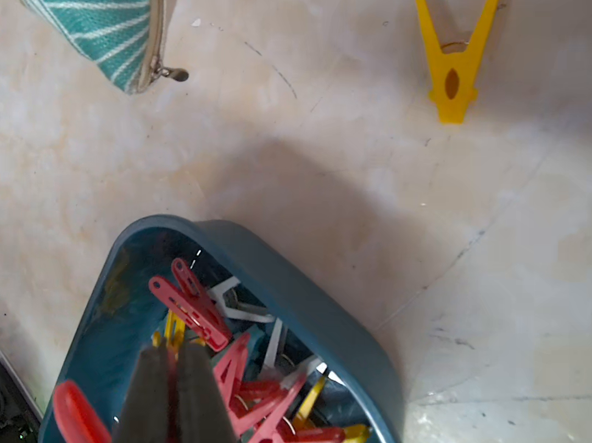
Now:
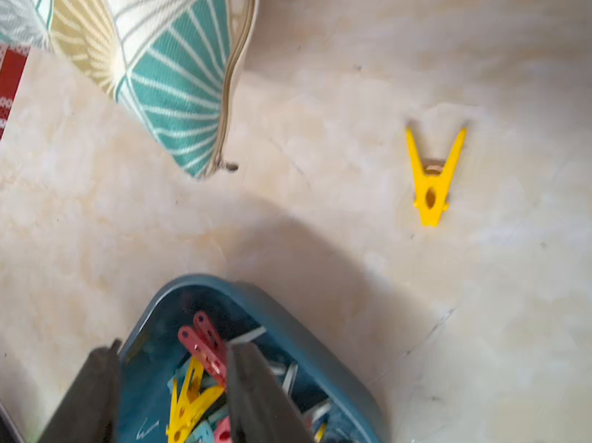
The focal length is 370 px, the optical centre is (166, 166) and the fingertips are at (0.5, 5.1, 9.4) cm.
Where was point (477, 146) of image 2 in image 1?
[520, 1]
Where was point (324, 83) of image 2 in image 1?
out of view
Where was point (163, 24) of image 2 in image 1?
out of view
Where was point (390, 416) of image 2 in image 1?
[402, 366]
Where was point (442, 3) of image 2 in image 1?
out of view
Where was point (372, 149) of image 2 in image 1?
[373, 33]
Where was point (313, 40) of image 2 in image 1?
out of view
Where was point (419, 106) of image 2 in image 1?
out of view
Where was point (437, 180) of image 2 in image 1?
[462, 58]
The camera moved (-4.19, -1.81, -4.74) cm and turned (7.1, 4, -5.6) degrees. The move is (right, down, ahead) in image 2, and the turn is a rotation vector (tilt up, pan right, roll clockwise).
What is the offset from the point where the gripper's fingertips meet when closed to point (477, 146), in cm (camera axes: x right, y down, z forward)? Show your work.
Match in image 1: (520, 1)
Lens distortion: small, but non-square pixels can throw off triangulation
Depth by eye ~ 21.0 cm
Right of the camera = (x - centre x) * depth / focal length = (477 - 166) * 21.0 / 370 = 17.7 cm
Down from the camera = (y - centre y) * depth / focal length = (146 - 166) * 21.0 / 370 = -1.1 cm
Offset = (right, down, depth) - fingertips = (17.7, -1.1, 21.0) - (0.5, 5.1, 9.4) = (17.2, -6.2, 11.6) cm
If I closed now, would that point be between the fingertips? no
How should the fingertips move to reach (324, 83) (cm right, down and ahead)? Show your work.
Match in image 1: out of view, so can't triangulate
Depth by eye ~ 26.4 cm
Right of the camera ~ 11.3 cm
Down from the camera ~ -5.5 cm
Offset = (right, down, depth) - fingertips = (11.3, -5.5, 26.4) - (0.5, 5.1, 9.4) = (10.8, -10.6, 17.0) cm
If I closed now, would that point be between the fingertips? no
